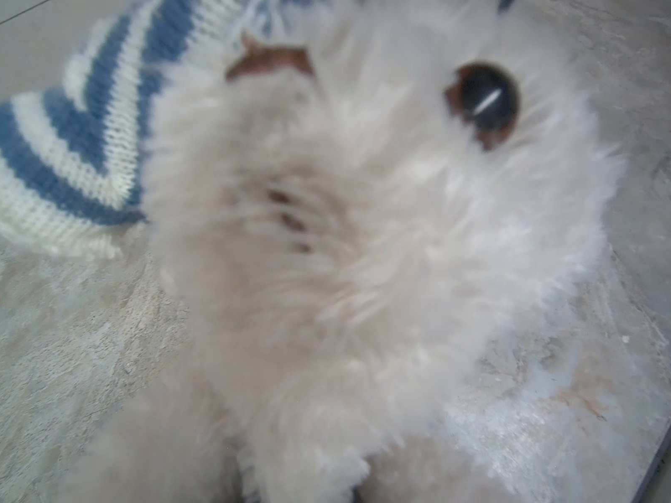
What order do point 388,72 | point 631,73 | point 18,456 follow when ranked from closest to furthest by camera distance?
point 388,72 < point 18,456 < point 631,73

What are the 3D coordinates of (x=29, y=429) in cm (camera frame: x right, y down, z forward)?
(-22.6, 12.2, 17.2)

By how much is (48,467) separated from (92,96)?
244mm

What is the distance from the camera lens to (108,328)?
0.21m

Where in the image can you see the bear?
(346,261)

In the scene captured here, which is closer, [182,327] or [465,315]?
[465,315]

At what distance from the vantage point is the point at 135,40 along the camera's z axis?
2.44 inches

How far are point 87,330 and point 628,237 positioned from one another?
437mm

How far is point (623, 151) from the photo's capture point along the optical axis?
0.954ft

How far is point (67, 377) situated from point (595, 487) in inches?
14.02

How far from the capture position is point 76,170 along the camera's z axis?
69 mm

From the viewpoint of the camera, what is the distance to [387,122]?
0.05m

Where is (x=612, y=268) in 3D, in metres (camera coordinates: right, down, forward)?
(0.201, 0.012, 0.236)

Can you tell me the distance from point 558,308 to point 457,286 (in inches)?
8.34

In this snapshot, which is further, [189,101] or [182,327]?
[182,327]

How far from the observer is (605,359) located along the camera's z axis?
0.20m

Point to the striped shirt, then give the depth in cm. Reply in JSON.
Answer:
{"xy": [55, 152], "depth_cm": 6.8}

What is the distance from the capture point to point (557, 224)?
0.07 m

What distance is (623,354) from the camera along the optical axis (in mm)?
206
